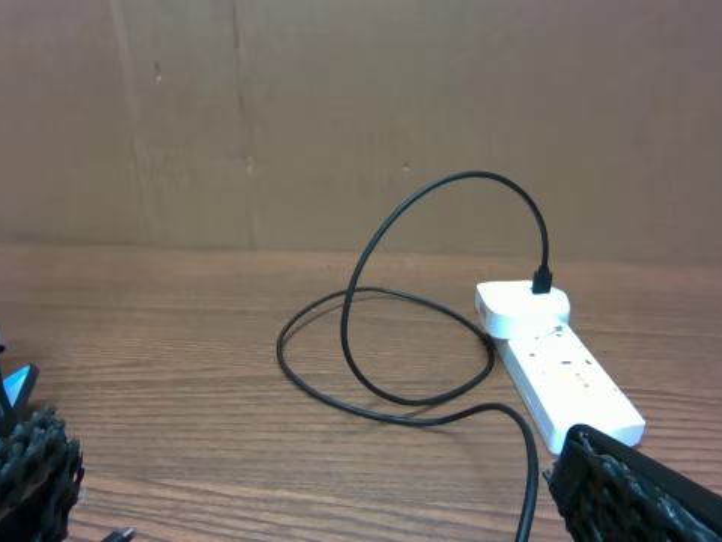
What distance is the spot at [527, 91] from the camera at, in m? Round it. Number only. 0.54
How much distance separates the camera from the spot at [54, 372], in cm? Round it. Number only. 40
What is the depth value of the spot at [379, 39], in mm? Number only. 528
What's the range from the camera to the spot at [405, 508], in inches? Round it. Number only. 12
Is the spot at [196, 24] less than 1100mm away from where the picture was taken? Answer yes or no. yes
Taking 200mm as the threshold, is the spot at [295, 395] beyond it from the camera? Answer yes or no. yes
